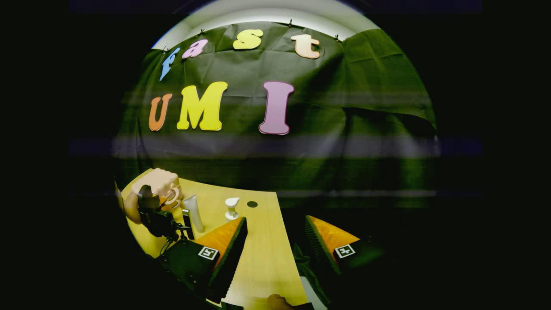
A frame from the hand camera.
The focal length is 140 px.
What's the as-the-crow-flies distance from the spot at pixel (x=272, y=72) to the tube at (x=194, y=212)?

~0.862 metres

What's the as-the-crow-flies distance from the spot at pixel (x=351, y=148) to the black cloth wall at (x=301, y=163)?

~0.344 metres

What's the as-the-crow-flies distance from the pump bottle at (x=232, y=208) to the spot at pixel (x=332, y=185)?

~0.757 metres

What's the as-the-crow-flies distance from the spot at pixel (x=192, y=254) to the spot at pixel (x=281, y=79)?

~0.882 metres

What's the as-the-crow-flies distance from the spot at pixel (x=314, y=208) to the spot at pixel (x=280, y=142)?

~0.584 metres

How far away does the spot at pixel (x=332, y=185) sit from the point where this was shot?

~0.926 metres

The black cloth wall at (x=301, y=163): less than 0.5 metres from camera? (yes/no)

No

